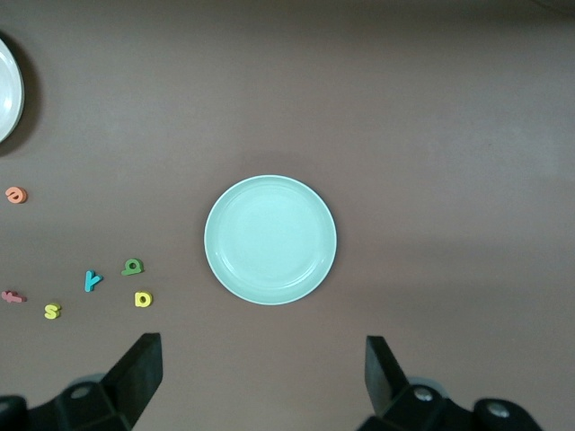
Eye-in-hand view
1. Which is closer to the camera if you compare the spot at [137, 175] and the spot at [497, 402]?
The spot at [497, 402].
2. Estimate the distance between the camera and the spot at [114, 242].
55.3 cm.
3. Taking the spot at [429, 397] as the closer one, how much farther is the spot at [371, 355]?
3.5 cm.
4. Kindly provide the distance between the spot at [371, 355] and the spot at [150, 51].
53.9 cm.
